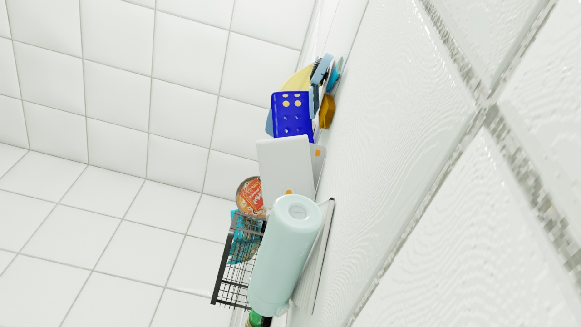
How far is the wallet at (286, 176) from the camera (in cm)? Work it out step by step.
Edges: (269, 138), (269, 209)
Actual span across the view: about 11.7 cm
Apparent span = 209 - 138 = 71 px
Focal length: about 420 px
Depth = focal length * actual span / apparent span = 420 * 11.7 / 71 = 69.2 cm
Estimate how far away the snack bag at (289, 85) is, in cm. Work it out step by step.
Edges: (315, 61), (265, 127)
Actual span across the view: about 22.7 cm
Apparent span = sqrt((315 - 265)^2 + (127 - 61)^2) = 83 px
Depth = focal length * actual span / apparent span = 420 * 22.7 / 83 = 114.9 cm
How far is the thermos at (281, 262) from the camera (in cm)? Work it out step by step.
Edges: (303, 196), (263, 316)
Actual span across the view: about 17.5 cm
Apparent span = sqrt((303 - 263)^2 + (316 - 196)^2) = 126 px
Depth = focal length * actual span / apparent span = 420 * 17.5 / 126 = 58.3 cm
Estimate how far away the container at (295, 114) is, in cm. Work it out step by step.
Edges: (291, 91), (291, 136)
Actual span across the view: about 9.6 cm
Apparent span = 136 - 91 = 45 px
Depth = focal length * actual span / apparent span = 420 * 9.6 / 45 = 89.6 cm
